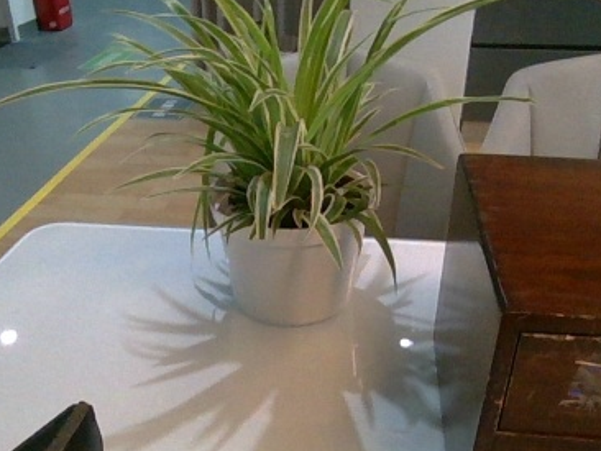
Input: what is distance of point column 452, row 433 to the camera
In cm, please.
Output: Approx. 50 cm
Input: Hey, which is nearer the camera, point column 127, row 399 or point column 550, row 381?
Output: Point column 550, row 381
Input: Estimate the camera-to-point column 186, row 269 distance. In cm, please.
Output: Approx. 83 cm
